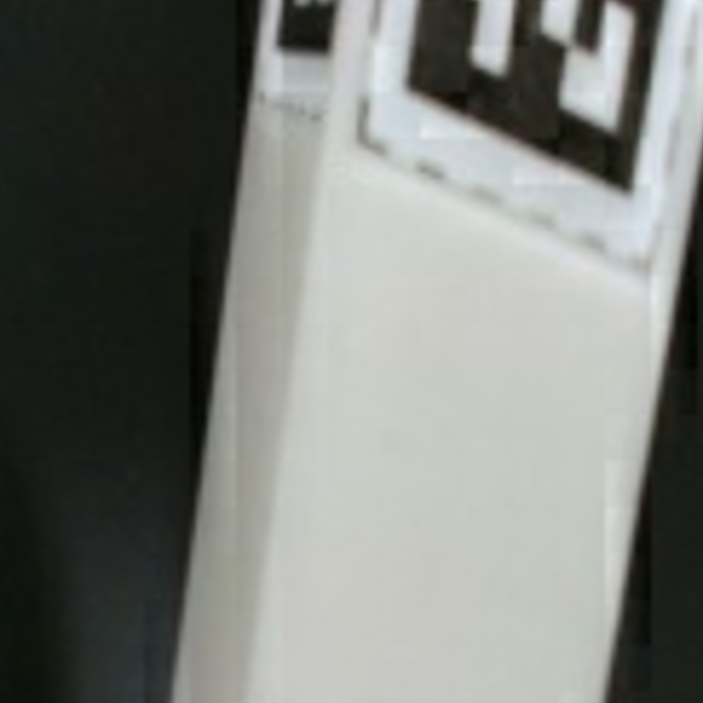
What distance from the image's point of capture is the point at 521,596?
0.230 feet

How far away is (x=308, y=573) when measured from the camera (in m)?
0.066

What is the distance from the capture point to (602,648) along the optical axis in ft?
0.239

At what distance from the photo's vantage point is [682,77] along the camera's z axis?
0.229 feet

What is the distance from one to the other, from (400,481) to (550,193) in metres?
0.016

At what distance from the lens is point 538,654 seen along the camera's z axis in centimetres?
7.1

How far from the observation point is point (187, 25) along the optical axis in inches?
3.52

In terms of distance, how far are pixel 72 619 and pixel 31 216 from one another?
23mm

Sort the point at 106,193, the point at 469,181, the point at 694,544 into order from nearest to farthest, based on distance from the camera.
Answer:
the point at 469,181
the point at 106,193
the point at 694,544

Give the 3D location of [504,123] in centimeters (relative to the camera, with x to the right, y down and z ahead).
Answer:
(1.1, -0.9, 6.6)

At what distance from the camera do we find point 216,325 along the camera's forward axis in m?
0.093

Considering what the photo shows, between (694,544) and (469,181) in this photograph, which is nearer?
(469,181)

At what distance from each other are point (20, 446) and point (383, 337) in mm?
42

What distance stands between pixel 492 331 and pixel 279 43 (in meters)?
0.025

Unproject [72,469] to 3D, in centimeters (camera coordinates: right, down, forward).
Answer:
(-2.7, 0.7, 9.0)

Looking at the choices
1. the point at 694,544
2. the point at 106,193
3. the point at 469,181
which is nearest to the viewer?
the point at 469,181

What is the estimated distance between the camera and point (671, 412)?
110 mm

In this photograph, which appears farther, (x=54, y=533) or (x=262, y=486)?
(x=54, y=533)

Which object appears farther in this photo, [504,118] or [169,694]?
[169,694]

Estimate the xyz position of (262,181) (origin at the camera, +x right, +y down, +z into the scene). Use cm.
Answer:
(-0.8, -0.8, 8.1)

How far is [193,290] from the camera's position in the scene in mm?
92

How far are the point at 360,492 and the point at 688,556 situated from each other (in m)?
0.063
